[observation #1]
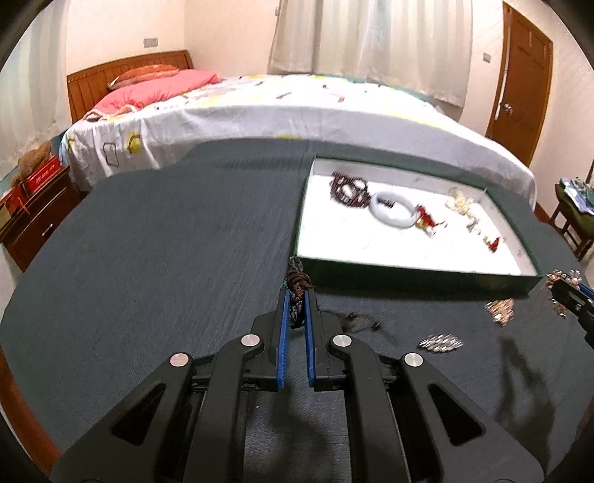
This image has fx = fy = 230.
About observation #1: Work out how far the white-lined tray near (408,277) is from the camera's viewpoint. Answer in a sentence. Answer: From where the picture was taken, the white-lined tray near (408,277) is about 0.183 m away.
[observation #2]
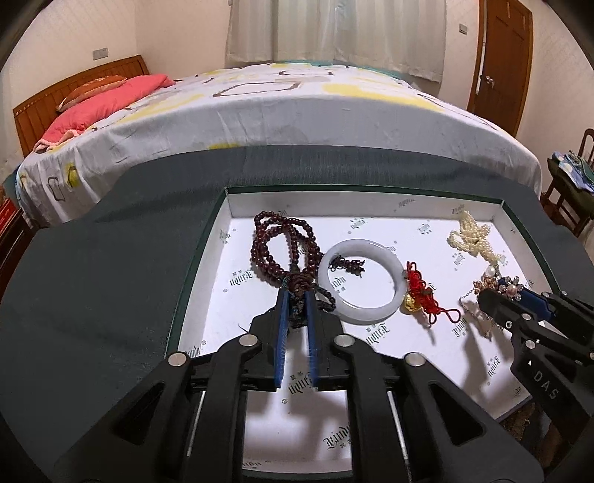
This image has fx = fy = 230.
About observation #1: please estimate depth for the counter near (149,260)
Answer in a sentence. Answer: Judging by eye, the counter near (149,260) is 0.217 m from the camera.
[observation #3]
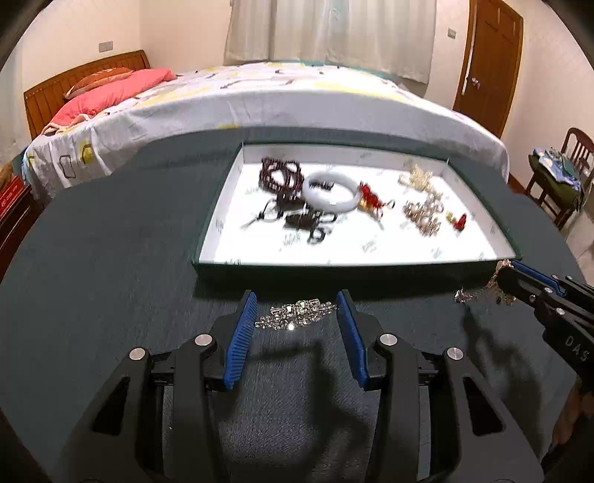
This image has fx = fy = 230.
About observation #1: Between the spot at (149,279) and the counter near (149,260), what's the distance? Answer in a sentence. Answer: Taking depth into account, the spot at (149,279) and the counter near (149,260) are 0.029 m apart.
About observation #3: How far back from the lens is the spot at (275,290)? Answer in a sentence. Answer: Seen from the camera, the spot at (275,290) lies at a depth of 0.172 m.
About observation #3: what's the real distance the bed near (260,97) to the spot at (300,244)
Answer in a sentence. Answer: A string stretched from the bed near (260,97) to the spot at (300,244) would measure 0.426 m.
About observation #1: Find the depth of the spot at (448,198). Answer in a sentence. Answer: The z-distance from the camera to the spot at (448,198) is 0.326 m.
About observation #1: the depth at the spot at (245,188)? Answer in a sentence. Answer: From the lens, the spot at (245,188) is about 0.319 m away.
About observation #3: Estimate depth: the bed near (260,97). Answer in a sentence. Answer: The bed near (260,97) has a depth from the camera of 0.454 m.
